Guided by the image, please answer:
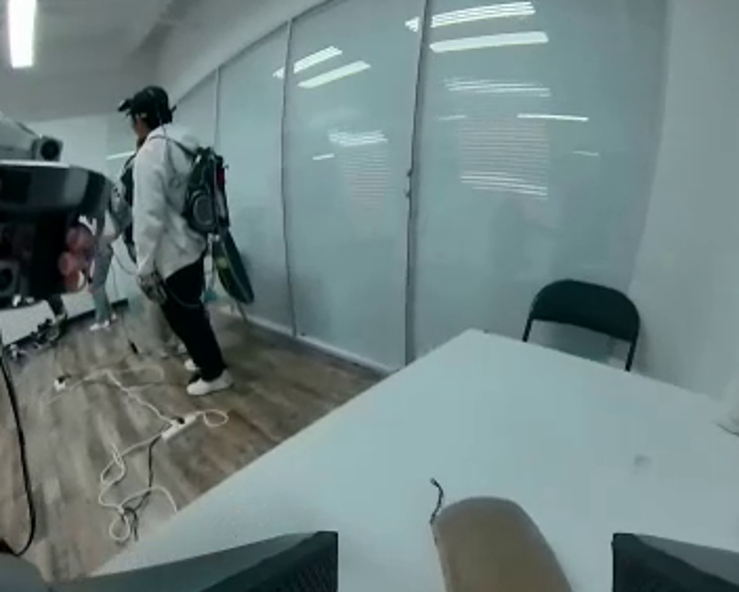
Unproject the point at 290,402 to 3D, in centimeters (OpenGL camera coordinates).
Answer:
(-47.2, -58.5, -180.1)

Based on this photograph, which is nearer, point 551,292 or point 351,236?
point 551,292

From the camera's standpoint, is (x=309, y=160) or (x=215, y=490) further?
(x=309, y=160)

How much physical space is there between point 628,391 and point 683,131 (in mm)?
1128

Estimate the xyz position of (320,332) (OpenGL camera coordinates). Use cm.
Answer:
(-37.4, -26.7, -245.5)

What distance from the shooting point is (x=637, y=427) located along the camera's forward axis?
0.982ft

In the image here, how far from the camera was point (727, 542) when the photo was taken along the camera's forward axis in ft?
0.352

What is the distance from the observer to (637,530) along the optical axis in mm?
161

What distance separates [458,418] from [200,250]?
5.560 feet

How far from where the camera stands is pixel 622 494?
0.205 m

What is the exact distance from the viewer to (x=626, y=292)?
3.404 ft

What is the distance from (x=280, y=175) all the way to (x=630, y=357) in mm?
2479

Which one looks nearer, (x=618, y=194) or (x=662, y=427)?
(x=662, y=427)

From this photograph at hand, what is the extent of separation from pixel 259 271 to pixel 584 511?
2.938 meters

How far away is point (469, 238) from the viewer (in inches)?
59.89

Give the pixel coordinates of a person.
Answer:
(171,227)

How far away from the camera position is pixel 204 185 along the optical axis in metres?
1.621

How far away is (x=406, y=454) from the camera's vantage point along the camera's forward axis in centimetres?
31.5
